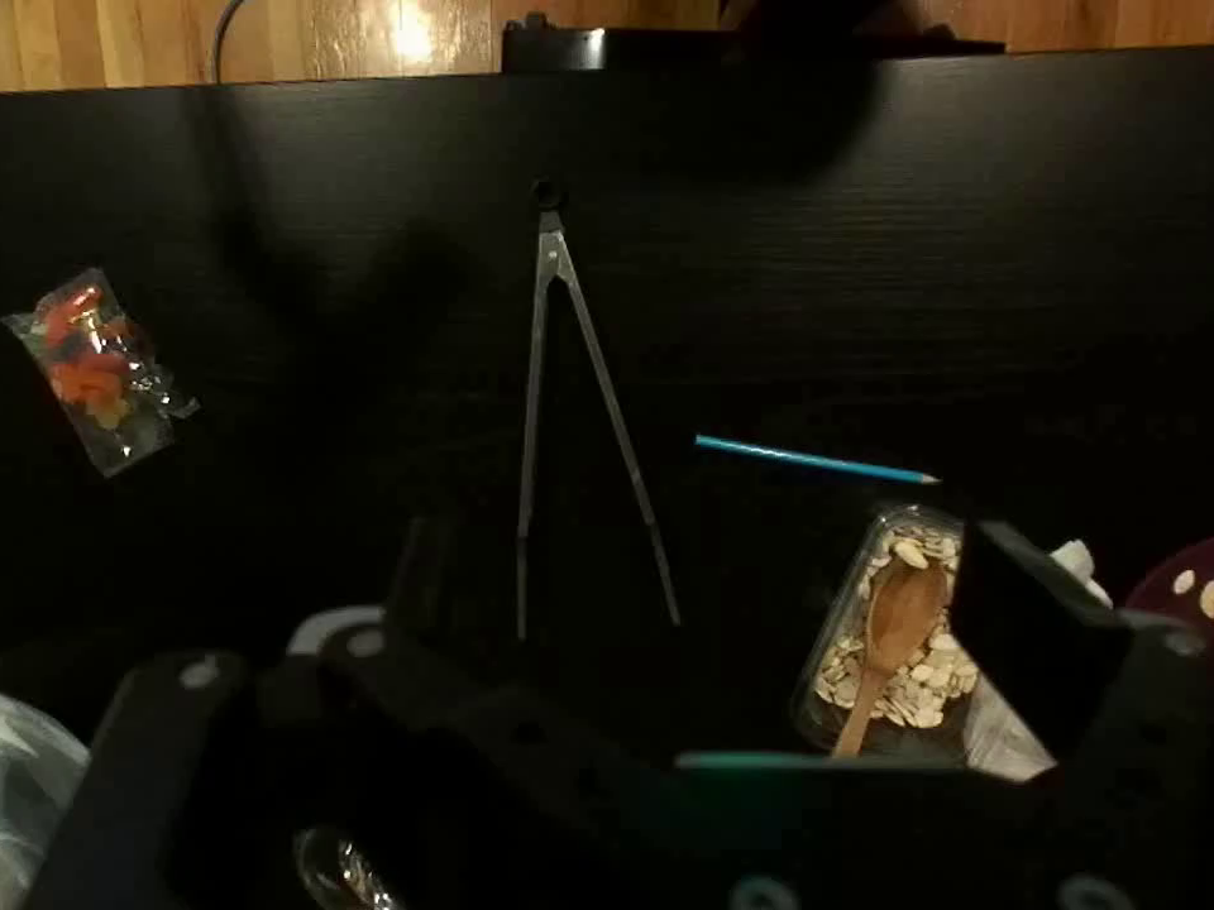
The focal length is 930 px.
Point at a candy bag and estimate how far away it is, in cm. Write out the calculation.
Location: (94, 367)
Edge pixels: (53, 289), (156, 452)
Apparent size = sqrt((156 - 53)^2 + (452 - 289)^2) = 193 px
Physical size ≈ 14.0 cm
Depth = focal length * physical size / apparent size = 930 * 14.0 / 193 = 67.5 cm
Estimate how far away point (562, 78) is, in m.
0.609
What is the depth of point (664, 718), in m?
0.706
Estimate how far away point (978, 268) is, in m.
0.607
